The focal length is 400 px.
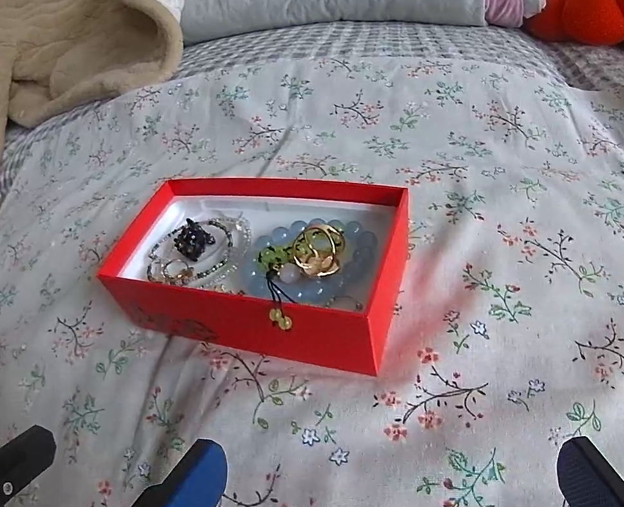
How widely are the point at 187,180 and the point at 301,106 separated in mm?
213

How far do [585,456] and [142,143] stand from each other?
0.559 metres

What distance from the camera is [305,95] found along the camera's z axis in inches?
17.25

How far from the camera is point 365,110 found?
41.7cm

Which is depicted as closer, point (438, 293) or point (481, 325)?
point (481, 325)

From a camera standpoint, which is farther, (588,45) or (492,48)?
(588,45)

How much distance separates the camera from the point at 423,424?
18.0 cm

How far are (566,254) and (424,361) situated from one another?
0.447ft

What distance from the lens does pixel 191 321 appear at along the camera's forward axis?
0.738 ft

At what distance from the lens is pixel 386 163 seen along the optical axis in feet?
1.102

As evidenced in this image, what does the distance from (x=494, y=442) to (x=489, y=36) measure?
64.4cm

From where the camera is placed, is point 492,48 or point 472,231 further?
point 492,48

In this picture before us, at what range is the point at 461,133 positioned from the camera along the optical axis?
1.233ft

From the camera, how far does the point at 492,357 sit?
0.194 metres

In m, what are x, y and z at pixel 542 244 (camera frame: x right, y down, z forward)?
(0.159, -0.012, 0.245)

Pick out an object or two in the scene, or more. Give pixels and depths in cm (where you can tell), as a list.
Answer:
- bed [521,275]: 22.8 cm
- blue bead bracelet [258,280]
- charm cord [279,313]
- gold rings [318,252]

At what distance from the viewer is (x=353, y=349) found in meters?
0.187

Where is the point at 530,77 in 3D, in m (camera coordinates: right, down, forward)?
(0.247, -0.229, 0.399)
